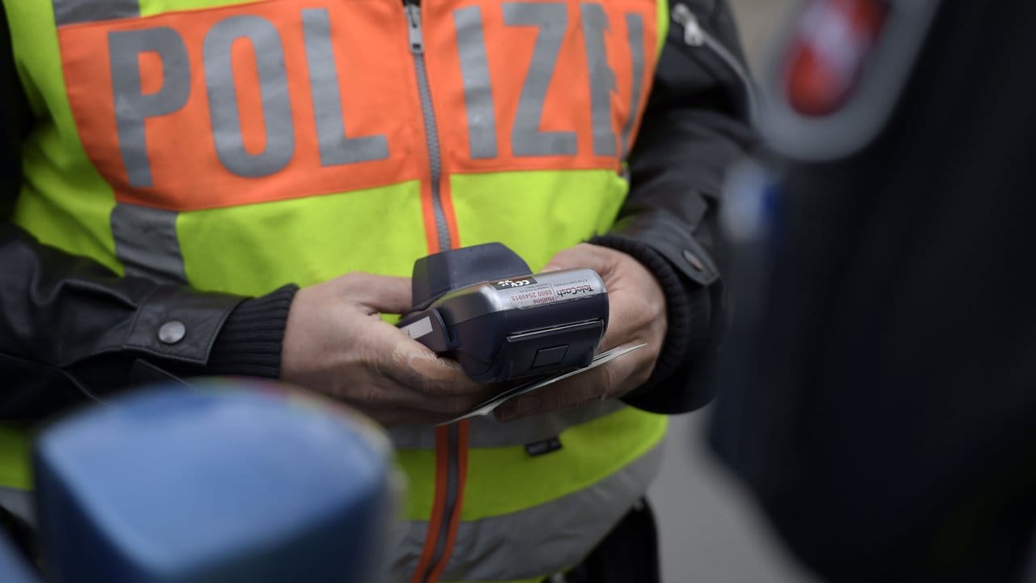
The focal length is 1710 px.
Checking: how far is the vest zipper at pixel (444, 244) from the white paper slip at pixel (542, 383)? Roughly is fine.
13 cm
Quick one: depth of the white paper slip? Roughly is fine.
94 cm
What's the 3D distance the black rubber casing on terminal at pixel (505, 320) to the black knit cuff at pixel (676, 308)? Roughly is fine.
20 cm
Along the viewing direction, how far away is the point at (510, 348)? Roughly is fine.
90 cm
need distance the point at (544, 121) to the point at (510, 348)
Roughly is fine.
21 cm
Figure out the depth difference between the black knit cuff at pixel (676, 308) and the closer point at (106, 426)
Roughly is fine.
46 cm
